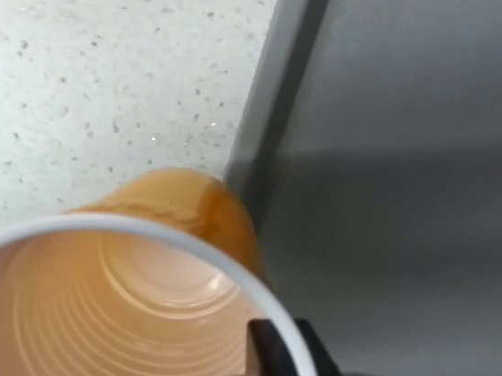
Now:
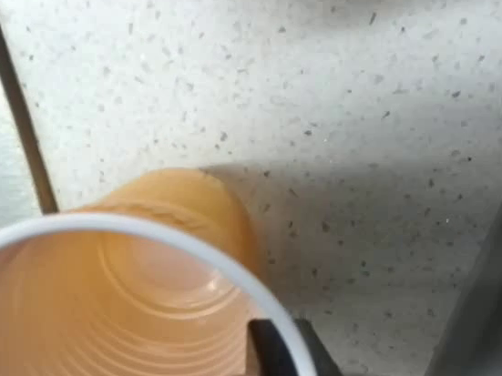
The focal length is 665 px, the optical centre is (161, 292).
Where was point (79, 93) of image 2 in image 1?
out of view
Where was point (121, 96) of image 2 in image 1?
out of view
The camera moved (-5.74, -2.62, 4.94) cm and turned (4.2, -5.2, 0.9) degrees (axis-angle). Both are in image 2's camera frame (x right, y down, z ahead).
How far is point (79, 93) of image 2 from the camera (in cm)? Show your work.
Match in image 1: out of view, so can't triangulate
Estimated depth ≈ 25.3 cm
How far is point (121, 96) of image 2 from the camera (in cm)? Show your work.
Match in image 1: out of view, so can't triangulate
Estimated depth ≈ 25.1 cm
